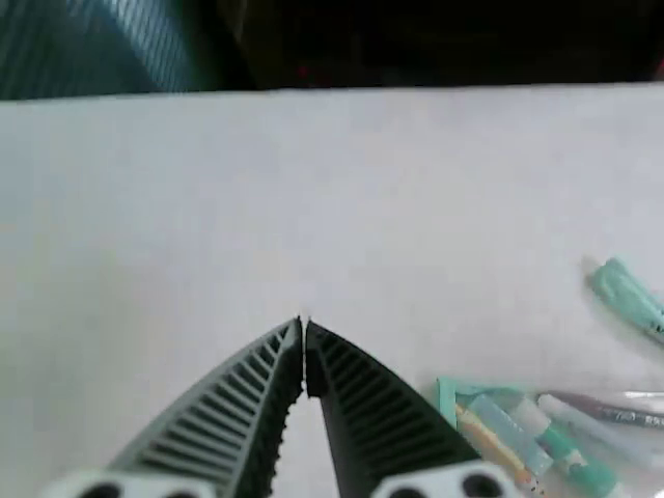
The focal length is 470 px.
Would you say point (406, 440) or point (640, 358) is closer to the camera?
point (406, 440)

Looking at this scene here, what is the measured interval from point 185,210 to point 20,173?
0.609ft

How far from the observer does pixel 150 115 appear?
17.81 inches

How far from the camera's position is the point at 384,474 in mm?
82

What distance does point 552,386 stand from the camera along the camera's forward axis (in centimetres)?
31.8

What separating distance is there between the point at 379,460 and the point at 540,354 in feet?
0.912

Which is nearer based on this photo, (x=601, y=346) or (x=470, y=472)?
(x=470, y=472)

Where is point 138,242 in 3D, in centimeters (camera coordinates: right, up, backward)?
(-17.1, 0.7, -40.9)

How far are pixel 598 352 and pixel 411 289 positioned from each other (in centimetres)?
13.3

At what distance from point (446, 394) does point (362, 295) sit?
93mm

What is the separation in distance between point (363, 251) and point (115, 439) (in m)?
0.236

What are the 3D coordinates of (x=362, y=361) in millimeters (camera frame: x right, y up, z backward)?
(7, -27, -113)

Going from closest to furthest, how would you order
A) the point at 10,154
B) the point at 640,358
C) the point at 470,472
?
the point at 470,472, the point at 640,358, the point at 10,154

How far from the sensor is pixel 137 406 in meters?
0.361

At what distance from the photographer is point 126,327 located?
1.263 ft

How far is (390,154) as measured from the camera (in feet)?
1.303

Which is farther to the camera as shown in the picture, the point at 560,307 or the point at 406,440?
the point at 560,307

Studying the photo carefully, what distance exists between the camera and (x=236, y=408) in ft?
0.316

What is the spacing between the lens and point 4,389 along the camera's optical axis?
383 mm

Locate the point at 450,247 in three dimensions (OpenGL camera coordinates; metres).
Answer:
(0.090, 0.002, -0.363)

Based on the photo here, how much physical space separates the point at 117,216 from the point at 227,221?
4.14 inches

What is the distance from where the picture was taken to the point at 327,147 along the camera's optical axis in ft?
1.342

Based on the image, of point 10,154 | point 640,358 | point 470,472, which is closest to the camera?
point 470,472
